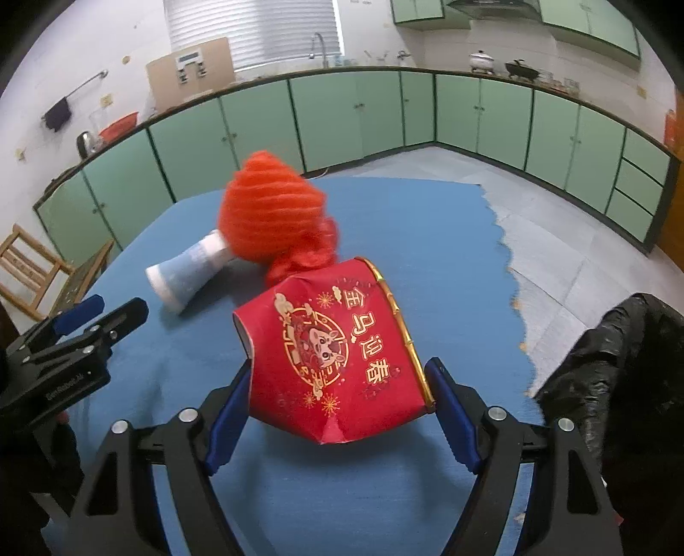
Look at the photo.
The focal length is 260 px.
For the log: distance between the surface at (226, 446) and the surface at (477, 169)? A rough figure will do.
Answer:
2.2 metres.
am i right that the surface at (360, 158) is further from camera than the blue table at pixel (428, 240)
(yes/no)
Write NOT_FOUND for anything that's not in the picture.
Answer:
Yes.
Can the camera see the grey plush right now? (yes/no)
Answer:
No.
